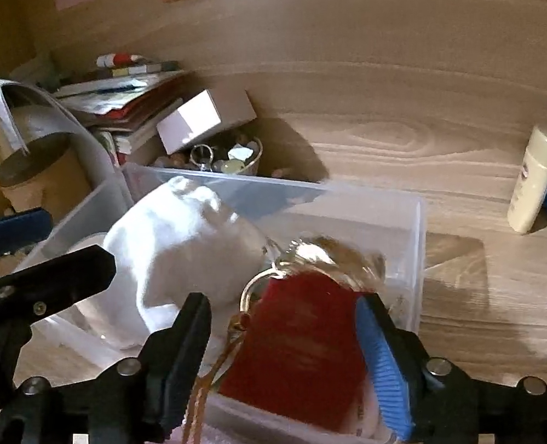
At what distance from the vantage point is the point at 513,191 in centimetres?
26.7

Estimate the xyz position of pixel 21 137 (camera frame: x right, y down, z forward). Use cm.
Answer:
(-20.6, -6.8, 21.3)

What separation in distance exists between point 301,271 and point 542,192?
0.226 metres

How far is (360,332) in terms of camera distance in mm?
110

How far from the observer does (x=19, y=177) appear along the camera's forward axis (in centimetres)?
24.1

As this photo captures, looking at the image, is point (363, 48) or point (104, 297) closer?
point (104, 297)

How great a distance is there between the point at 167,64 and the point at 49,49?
9.24 inches

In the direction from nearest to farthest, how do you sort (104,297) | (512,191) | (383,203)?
(104,297)
(383,203)
(512,191)

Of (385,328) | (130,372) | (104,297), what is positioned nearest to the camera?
(130,372)

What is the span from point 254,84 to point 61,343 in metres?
0.304

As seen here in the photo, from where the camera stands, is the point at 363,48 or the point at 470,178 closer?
the point at 363,48

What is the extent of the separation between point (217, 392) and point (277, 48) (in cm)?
28.9

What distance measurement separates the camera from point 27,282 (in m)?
0.089

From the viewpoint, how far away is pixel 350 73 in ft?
0.932

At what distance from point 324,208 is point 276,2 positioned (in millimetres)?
195

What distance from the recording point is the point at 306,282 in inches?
6.81

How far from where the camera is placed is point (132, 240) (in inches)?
6.63

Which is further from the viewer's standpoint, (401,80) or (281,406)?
(401,80)

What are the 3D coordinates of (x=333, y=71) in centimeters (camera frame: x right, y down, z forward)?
(5.5, -13.9, 28.9)

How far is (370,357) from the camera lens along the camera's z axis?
0.096 metres

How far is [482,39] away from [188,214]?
27.2 centimetres

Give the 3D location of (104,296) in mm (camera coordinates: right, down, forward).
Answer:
(-92, 41, 166)

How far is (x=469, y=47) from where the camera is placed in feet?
0.741
